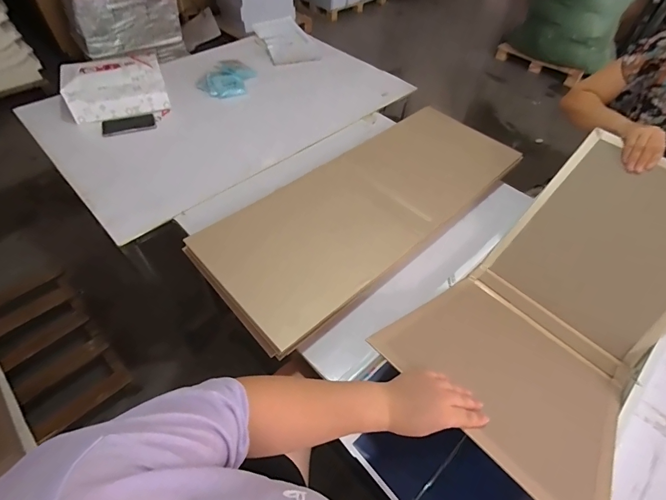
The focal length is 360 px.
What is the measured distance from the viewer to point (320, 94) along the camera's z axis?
4.692 ft

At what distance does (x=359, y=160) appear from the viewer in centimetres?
107.0

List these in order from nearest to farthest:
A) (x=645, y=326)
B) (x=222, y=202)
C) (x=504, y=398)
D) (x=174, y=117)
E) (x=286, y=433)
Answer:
(x=286, y=433), (x=504, y=398), (x=645, y=326), (x=222, y=202), (x=174, y=117)

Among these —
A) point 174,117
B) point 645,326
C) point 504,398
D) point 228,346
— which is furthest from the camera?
point 228,346

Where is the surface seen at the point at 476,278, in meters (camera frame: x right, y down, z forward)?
(0.345, 0.068, 0.866)

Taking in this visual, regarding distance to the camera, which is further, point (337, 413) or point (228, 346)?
point (228, 346)

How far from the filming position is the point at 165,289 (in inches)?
56.19

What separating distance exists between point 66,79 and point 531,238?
1472 millimetres

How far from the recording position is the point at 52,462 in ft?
0.720

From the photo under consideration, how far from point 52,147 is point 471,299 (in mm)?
1242

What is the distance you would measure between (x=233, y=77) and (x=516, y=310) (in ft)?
4.156

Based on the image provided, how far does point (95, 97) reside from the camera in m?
1.173

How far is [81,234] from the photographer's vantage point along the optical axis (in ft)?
5.014

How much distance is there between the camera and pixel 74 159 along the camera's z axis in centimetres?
107.9

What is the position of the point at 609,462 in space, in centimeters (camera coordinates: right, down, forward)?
(40.0, 30.8, 52.1)

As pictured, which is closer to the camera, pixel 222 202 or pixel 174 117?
pixel 222 202

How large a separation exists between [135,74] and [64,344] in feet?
3.534

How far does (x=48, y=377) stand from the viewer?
1352 mm

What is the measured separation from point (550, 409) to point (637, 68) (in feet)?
2.938

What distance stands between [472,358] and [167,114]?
1234mm

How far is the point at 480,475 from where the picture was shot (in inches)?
24.40

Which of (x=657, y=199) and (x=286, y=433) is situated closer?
(x=286, y=433)

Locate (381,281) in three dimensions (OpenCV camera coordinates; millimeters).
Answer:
(113, 75, 837)
